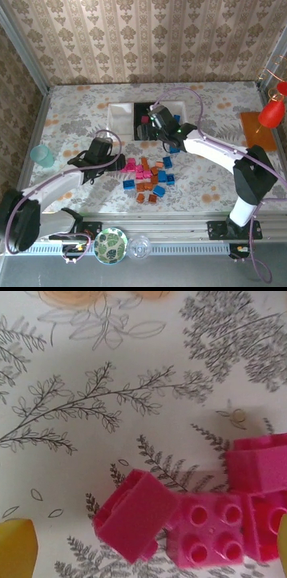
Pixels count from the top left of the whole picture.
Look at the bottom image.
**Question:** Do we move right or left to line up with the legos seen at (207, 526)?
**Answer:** right

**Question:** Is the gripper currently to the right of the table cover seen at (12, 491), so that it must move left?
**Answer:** yes

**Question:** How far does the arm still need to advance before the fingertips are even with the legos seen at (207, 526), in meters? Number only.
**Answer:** 0.04

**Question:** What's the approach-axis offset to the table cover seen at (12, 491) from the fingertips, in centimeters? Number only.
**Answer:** 4

